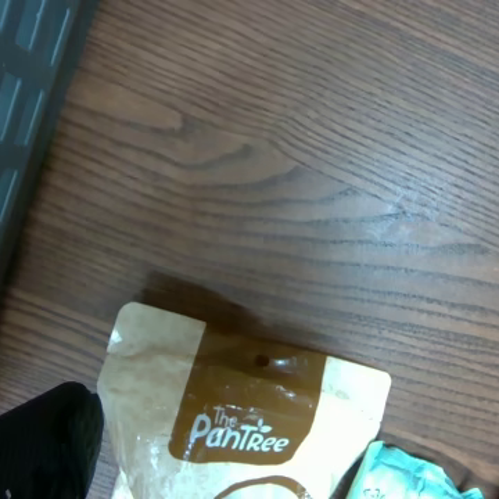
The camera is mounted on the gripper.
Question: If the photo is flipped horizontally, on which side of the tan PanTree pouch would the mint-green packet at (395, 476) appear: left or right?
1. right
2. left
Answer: 2. left

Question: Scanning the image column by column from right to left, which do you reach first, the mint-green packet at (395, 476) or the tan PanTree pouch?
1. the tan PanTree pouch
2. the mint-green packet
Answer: 2. the mint-green packet

